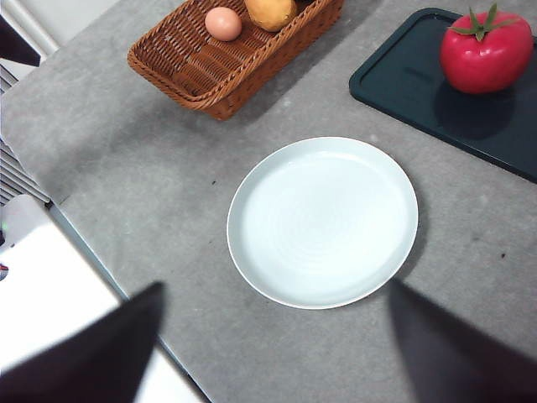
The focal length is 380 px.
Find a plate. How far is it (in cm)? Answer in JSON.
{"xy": [323, 214], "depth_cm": 38.1}
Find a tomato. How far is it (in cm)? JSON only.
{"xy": [487, 46], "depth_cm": 34.9}
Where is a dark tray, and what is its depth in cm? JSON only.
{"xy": [399, 80], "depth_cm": 43.9}
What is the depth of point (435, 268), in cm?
32.9
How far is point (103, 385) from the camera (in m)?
0.087
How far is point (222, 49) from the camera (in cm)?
55.1
